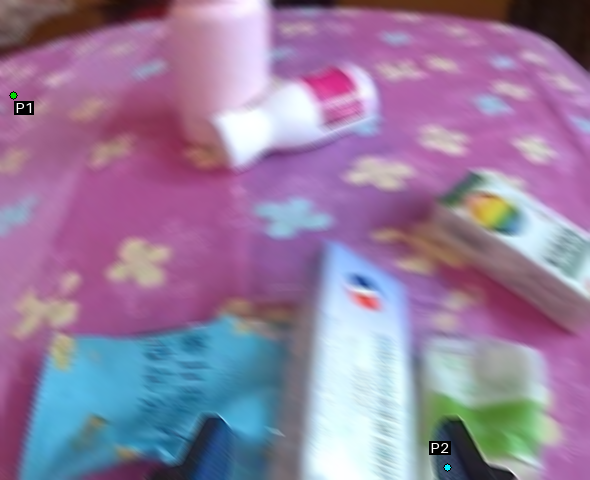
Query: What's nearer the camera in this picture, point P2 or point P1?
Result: Point P2.
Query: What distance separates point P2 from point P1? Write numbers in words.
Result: Fifty-eight centimetres.
